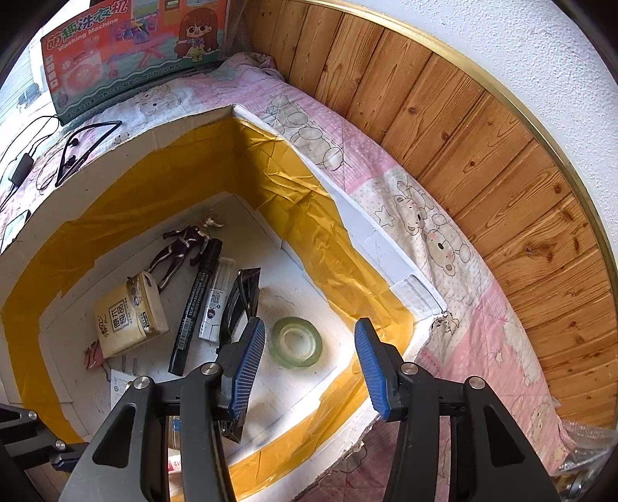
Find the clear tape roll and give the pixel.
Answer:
(296, 342)

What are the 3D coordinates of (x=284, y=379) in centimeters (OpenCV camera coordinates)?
(-2.2, 10.4, 19.3)

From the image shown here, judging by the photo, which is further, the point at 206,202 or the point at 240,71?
the point at 240,71

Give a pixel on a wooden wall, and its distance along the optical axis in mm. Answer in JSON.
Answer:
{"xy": [483, 155], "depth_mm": 246}

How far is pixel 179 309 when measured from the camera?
195 millimetres

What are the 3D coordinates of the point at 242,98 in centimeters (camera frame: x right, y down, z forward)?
(-12.3, -30.5, 35.5)

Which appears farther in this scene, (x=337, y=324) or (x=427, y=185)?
(x=427, y=185)

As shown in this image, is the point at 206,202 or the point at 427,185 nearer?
the point at 206,202

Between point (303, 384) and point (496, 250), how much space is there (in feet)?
1.177

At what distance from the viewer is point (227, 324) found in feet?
0.626

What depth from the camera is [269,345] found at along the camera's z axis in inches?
8.02

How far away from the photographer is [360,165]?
327 mm

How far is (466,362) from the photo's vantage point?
0.239 metres

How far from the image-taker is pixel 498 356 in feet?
0.847

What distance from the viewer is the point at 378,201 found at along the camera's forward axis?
0.307 metres

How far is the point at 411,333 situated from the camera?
13.6 centimetres

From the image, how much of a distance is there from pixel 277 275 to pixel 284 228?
0.049 meters

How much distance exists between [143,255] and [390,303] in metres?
0.233

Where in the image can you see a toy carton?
(131,50)

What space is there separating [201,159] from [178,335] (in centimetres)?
15.7
